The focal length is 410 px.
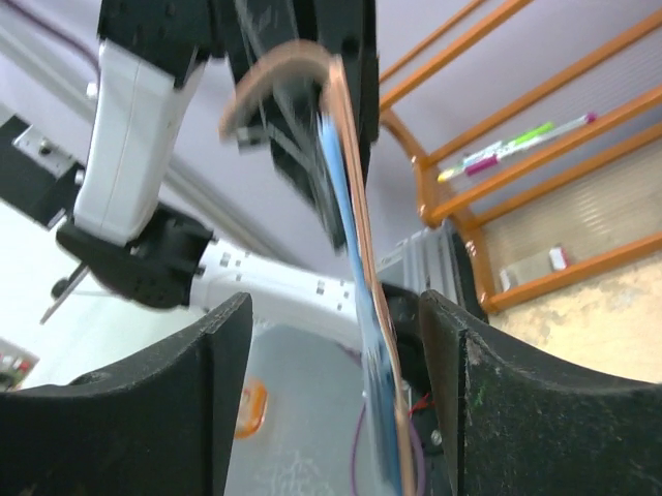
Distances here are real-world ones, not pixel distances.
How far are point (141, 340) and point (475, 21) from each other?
275.1 centimetres

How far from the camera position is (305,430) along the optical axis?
63.3 centimetres

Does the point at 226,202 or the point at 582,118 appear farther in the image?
the point at 226,202

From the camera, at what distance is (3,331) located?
221.3cm

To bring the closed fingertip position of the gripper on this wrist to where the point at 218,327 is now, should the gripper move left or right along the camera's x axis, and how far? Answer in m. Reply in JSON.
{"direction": "left", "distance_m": 0.030}

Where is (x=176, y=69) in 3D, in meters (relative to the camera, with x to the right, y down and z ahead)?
(-0.104, -0.119, 0.260)

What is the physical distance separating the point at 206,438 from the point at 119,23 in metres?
0.26

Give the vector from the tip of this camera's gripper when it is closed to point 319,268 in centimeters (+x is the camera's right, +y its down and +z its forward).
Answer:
(-3.7, 1.4, 67.4)

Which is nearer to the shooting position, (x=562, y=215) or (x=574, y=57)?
(x=574, y=57)

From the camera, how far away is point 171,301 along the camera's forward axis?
1.325ft

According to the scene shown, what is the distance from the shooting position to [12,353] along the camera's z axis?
2.20 metres

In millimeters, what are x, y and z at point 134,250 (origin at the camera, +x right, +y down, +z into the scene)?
(-192, -3, 382)

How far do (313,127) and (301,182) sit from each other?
0.129 feet

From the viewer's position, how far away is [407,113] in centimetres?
58.6

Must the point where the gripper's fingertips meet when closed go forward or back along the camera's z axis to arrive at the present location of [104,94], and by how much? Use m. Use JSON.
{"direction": "forward", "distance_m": 0.128}

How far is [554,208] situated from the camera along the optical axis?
56.1cm

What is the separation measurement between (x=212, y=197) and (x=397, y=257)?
0.35 m

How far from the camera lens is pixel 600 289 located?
45.1 cm

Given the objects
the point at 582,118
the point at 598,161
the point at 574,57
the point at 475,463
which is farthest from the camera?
the point at 598,161

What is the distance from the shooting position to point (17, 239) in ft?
7.81

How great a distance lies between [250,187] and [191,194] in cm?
10.1

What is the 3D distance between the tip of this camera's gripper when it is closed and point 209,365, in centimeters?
6.0

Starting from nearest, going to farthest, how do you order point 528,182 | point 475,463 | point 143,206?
1. point 475,463
2. point 143,206
3. point 528,182

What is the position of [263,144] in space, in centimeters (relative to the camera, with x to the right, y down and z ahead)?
(-4.1, -6.0, 22.2)

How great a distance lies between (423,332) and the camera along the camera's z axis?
144mm

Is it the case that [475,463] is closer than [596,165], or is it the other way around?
[475,463]

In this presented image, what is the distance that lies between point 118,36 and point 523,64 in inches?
18.55
